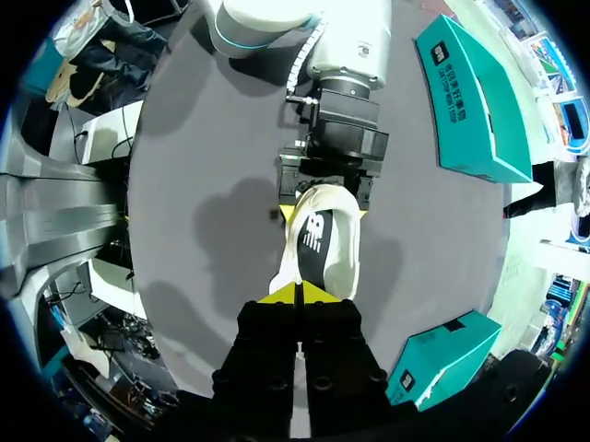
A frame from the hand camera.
What's the distance from my viewpoint to the surface at <174, 227>?
1) 0.28 m
2) 0.13 m
1)
Which is at a greater distance from the camera, the surface at <359, 136> or the surface at <380, 245>?
1) the surface at <380, 245>
2) the surface at <359, 136>
1)
From the camera, how far is the surface at <392, 203>?
1) 0.51 m
2) 0.32 m
3) 0.82 m
2)
Give the 3D distance separating the dark insole located at <313, 243> and the surface at <359, 136>.
1) 0.32 m
2) 0.16 m
3) 0.08 m
2)
Is it the case that the surface at <394, 306> lies farther from the camera than the surface at <191, 115>?
1) Yes
2) No
1)
Tell me the distance from the viewpoint to the dark insole located at <313, 243>.
1) 0.45 m
2) 0.76 m
3) 0.27 m
3)
Estimate the distance that separates the surface at <174, 227> and the surface at <171, 201>.
1) 0.09 m
2) 0.05 m
2)
